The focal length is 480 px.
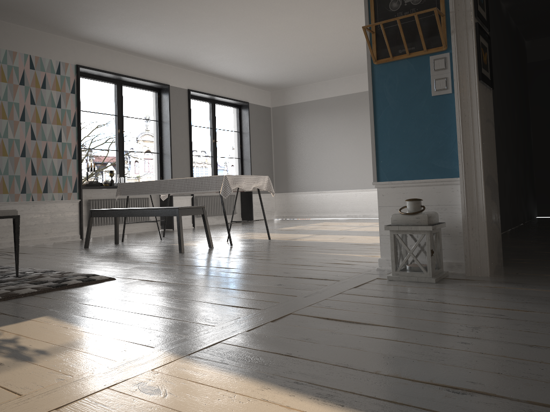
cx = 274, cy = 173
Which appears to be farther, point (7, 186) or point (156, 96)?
point (156, 96)

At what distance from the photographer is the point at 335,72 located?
9.65 meters

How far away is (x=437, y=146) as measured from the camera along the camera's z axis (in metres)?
3.02

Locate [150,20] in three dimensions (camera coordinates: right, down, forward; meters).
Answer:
(-1.71, -2.09, 6.50)

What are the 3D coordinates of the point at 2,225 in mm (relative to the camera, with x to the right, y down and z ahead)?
(-3518, 667, 6146)

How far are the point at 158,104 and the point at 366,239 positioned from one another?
4.99 meters

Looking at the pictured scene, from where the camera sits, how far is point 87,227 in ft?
18.6

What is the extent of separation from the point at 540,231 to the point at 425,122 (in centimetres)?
330

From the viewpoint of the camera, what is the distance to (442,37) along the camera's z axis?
2.95m

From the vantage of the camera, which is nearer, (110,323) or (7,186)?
(110,323)

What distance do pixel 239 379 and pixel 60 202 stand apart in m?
6.17

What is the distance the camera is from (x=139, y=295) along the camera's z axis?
2677mm

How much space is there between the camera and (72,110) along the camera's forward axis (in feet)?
23.1

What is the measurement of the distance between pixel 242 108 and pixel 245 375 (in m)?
9.39

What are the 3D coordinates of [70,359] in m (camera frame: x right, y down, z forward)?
(-0.69, 0.63, 1.62)

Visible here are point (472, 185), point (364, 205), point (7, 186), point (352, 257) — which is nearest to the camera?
point (472, 185)

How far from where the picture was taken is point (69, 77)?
23.1 feet

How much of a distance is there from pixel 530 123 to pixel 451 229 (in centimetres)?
610

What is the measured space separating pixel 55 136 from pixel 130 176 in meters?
39.9

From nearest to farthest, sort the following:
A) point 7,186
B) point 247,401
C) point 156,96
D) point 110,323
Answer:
point 247,401, point 110,323, point 7,186, point 156,96

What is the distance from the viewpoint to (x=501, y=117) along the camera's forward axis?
19.1ft

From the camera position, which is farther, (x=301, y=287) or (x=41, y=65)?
(x=41, y=65)

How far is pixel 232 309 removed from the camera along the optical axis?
88.6 inches
